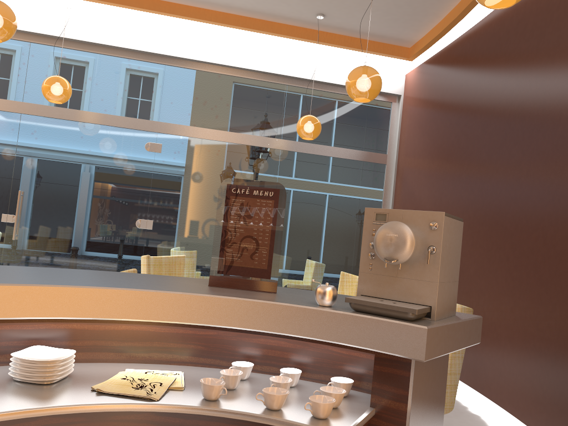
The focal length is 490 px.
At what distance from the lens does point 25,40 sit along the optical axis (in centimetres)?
609

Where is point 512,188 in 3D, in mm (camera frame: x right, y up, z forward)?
(1978, 214, 4262)

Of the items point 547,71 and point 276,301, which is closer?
point 276,301

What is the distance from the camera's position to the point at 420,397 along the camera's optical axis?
1.53m

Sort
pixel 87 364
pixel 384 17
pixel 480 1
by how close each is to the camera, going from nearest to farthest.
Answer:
pixel 87 364
pixel 480 1
pixel 384 17

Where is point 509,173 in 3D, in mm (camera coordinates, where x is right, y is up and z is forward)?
(1987, 349, 4335)

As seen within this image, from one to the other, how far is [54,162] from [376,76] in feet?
13.9

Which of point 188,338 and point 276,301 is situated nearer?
point 276,301

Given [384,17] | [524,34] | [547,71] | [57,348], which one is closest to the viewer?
[57,348]

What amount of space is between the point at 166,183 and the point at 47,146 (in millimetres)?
1503

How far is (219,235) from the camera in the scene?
1861mm

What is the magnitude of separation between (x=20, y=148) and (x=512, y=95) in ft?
18.2

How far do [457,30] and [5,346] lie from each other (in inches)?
220

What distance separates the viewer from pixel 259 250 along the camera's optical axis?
6.08 feet

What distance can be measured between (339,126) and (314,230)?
1.50 metres

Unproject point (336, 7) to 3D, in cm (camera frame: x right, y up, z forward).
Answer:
(60, 236, 565)

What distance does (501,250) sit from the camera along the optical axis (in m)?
4.33

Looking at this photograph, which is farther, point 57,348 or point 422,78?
point 422,78

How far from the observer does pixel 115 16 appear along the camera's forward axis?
6.23m

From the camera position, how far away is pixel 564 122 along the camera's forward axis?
3593mm

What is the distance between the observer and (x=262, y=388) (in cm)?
159

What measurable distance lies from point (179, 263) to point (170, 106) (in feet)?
7.54

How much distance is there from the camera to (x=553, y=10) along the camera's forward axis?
3.91 meters
